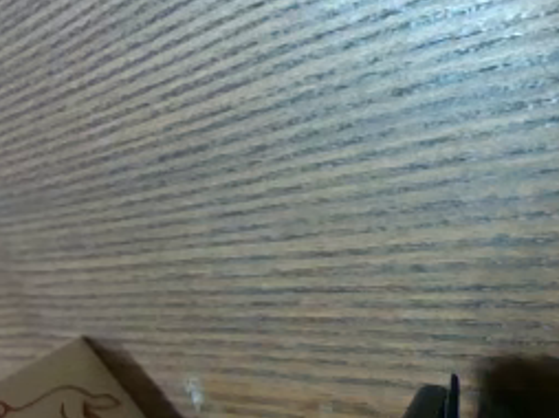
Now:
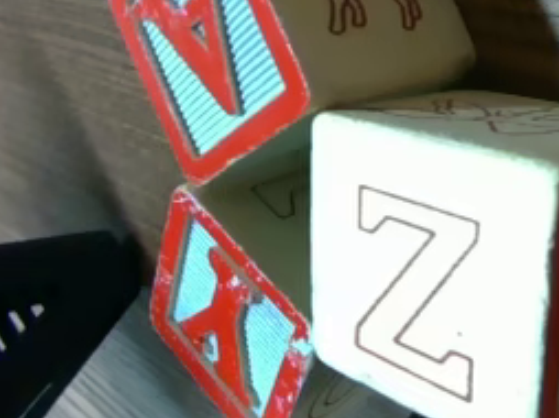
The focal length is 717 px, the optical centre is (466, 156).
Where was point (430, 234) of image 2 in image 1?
out of view
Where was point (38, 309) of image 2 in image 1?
out of view
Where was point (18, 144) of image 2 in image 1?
out of view
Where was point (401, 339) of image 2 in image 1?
out of view
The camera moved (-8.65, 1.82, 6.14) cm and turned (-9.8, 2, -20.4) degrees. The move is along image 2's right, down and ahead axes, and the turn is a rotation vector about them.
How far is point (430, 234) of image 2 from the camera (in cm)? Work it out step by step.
In image 1: out of view, so can't triangulate
Depth ≈ 6.7 cm
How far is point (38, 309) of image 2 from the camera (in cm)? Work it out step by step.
In image 1: out of view, so can't triangulate
Depth ≈ 16.2 cm
